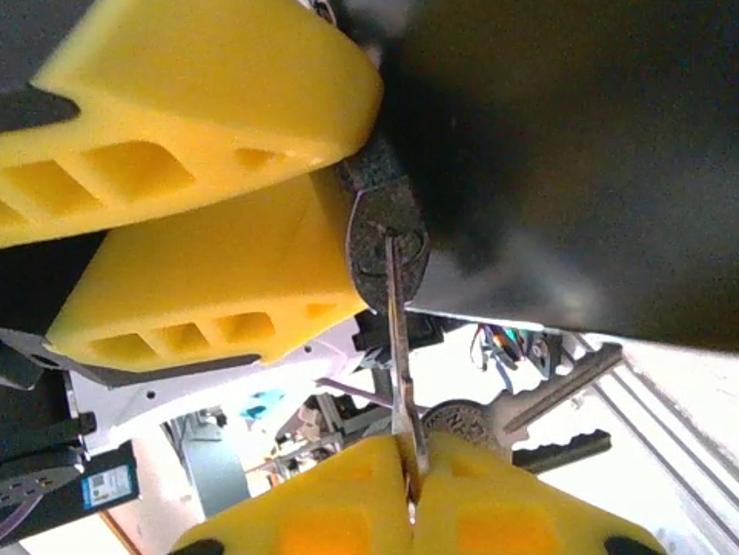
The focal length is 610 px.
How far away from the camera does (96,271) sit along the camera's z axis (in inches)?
4.58

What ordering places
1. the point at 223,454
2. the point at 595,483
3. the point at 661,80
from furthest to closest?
the point at 223,454
the point at 595,483
the point at 661,80

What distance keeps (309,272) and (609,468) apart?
42.8cm

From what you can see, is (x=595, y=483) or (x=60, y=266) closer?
(x=60, y=266)

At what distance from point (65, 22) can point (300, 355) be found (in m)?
0.381

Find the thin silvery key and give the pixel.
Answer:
[403,335]

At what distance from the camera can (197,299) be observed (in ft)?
0.355

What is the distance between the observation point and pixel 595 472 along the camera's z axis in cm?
48.8

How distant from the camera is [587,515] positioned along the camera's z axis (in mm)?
67

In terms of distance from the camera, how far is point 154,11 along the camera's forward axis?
0.073m

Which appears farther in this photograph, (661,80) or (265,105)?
(265,105)

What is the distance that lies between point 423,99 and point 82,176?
46mm

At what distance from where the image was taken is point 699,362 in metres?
0.316

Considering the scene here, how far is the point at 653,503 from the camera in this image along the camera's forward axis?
1.356 feet

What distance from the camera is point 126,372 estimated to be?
0.128m

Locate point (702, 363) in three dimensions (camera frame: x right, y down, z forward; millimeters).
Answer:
(177, 46, 313)

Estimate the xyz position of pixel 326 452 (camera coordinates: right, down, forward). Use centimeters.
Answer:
(-26.5, 109.2, 385.4)

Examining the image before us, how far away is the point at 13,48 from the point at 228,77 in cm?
2.4
